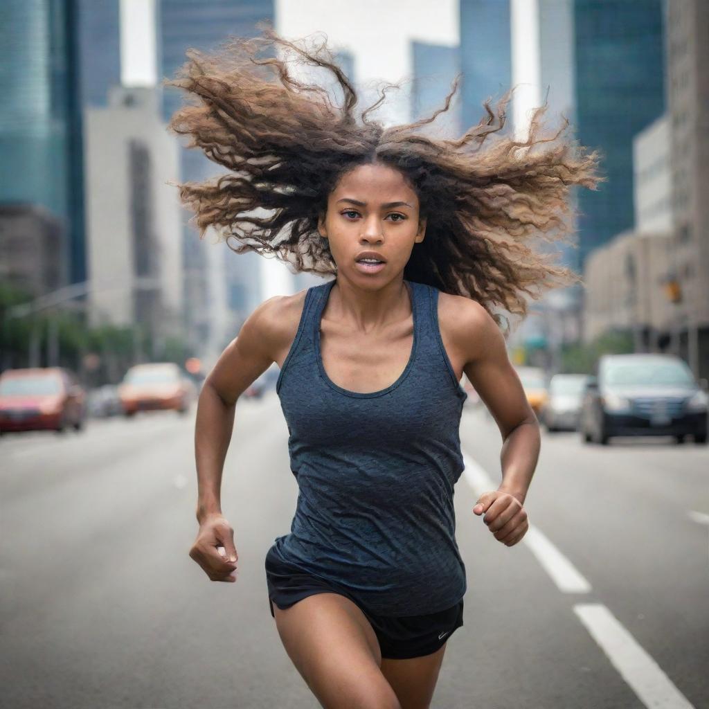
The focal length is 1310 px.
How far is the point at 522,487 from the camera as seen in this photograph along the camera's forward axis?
3.17m

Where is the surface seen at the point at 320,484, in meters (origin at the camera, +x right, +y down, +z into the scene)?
(-0.08, 0.30, 3.05)

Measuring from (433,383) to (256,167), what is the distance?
3.07 ft

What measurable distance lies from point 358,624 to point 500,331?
33.9 inches

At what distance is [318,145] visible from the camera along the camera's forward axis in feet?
11.1

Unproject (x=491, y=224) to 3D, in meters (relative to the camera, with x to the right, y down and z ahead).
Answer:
(0.39, -0.37, 3.70)

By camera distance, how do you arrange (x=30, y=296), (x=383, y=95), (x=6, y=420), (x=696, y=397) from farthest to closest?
(x=30, y=296), (x=6, y=420), (x=696, y=397), (x=383, y=95)

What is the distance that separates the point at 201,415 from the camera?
346cm

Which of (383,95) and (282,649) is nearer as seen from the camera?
(383,95)

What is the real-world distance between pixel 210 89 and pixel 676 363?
2173 cm

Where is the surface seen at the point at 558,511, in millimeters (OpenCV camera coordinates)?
(1908, 1468, 12281)

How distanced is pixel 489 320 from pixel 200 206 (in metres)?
1.03

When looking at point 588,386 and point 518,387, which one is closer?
point 518,387

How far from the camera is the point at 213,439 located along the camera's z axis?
136 inches

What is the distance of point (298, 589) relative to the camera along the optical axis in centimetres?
304

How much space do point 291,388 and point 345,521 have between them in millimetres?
331

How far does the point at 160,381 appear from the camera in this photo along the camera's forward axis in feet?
149

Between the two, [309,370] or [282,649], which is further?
[282,649]

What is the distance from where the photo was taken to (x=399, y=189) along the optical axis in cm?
323

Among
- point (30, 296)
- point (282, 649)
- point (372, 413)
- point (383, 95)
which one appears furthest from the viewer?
point (30, 296)

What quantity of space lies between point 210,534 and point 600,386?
2081 cm

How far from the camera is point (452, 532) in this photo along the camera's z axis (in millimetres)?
3189

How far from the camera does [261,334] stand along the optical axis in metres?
3.25
